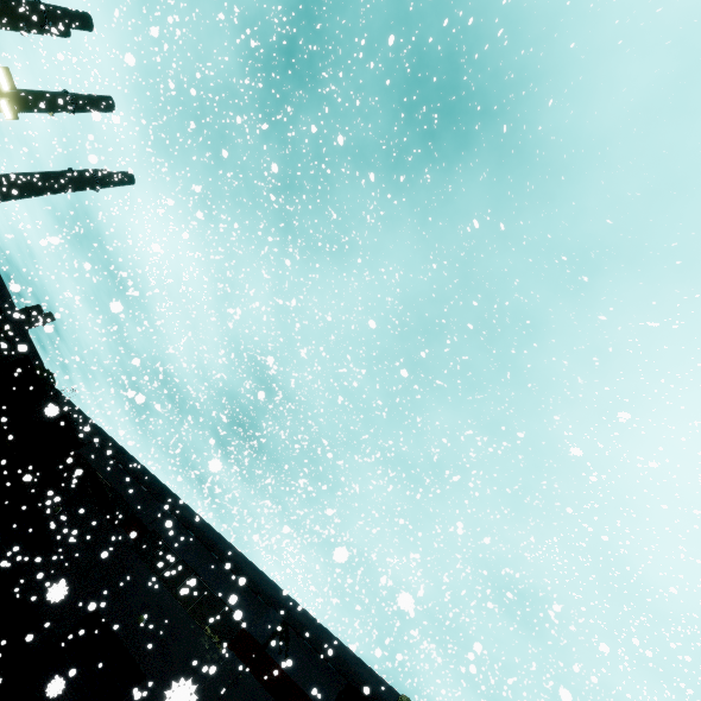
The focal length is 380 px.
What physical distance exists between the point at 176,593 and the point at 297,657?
7750 millimetres

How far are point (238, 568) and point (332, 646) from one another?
6817 mm

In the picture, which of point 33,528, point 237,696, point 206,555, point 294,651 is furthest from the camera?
point 33,528

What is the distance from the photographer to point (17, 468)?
19.9 meters

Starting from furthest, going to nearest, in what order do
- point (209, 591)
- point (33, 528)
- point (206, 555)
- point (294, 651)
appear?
point (33, 528) > point (206, 555) > point (209, 591) > point (294, 651)

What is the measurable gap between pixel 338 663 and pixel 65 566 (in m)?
16.8

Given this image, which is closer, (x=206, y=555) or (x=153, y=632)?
(x=153, y=632)

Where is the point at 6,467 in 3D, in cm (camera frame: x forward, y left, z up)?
(1965, 1727, -588)

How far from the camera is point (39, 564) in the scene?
23.0 metres

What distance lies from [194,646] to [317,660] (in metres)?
6.19

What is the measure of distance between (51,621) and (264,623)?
11105mm

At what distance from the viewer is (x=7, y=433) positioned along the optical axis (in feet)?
66.9

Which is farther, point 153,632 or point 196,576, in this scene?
point 196,576

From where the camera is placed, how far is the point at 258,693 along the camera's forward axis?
58.0 ft

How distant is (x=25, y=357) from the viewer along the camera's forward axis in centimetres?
2199

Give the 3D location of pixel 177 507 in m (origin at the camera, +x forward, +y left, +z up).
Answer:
(25.93, 11.53, -10.53)

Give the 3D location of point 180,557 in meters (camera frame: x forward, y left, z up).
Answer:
(23.29, 10.19, -12.43)

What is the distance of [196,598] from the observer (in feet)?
70.0

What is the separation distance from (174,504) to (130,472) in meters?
5.20

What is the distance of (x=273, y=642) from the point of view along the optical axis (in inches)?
505

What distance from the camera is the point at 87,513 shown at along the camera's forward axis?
85.0 feet

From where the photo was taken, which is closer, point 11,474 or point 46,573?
point 11,474

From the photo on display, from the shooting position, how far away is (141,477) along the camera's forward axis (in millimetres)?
28225
